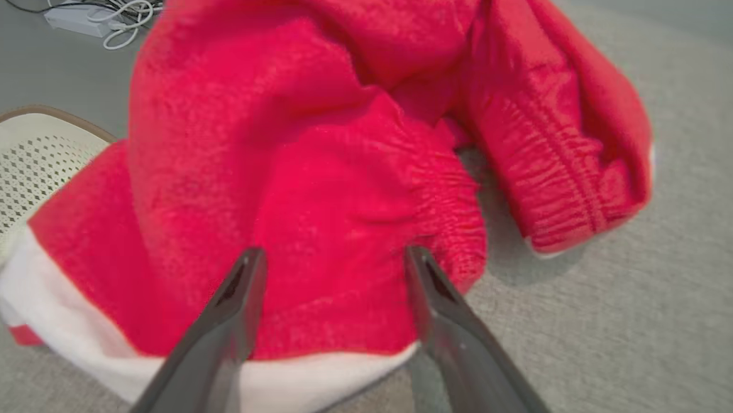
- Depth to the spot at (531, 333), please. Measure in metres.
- Roughly 0.118 metres.
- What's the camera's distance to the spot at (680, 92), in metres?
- 0.208 metres, roughly.
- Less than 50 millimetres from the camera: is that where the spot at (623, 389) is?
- Nope.
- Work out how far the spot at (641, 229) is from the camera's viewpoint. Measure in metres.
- I'd say 0.145 metres.
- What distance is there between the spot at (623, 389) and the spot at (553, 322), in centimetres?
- Roughly 2.6 centimetres in a straight line.
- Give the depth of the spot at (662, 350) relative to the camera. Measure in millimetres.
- Approximately 117 millimetres.
